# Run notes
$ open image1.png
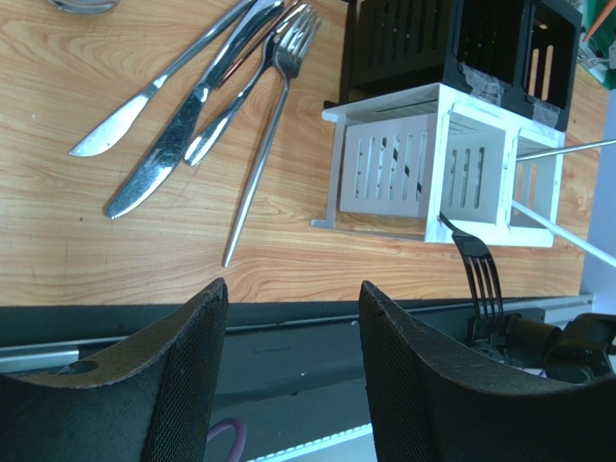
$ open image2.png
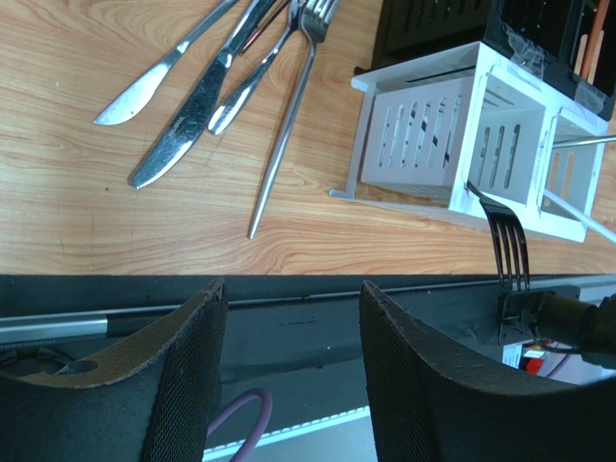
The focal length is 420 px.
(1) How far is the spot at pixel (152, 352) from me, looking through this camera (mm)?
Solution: ~80 mm
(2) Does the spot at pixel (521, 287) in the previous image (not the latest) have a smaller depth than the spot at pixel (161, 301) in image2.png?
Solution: no
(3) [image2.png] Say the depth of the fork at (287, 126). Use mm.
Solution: ~338 mm
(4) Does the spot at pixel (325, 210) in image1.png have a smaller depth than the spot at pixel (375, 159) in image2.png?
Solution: no
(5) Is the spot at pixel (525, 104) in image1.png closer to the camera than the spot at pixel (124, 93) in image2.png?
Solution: no
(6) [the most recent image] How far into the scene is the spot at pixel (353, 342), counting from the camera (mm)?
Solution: ~416 mm
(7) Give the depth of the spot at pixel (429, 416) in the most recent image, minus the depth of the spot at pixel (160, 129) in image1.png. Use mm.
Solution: -229 mm
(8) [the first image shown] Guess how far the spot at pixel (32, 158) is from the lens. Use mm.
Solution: ~255 mm
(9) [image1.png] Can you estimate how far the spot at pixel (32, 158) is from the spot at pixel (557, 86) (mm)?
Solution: ~435 mm
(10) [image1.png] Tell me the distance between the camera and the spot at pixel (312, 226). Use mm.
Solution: ~391 mm
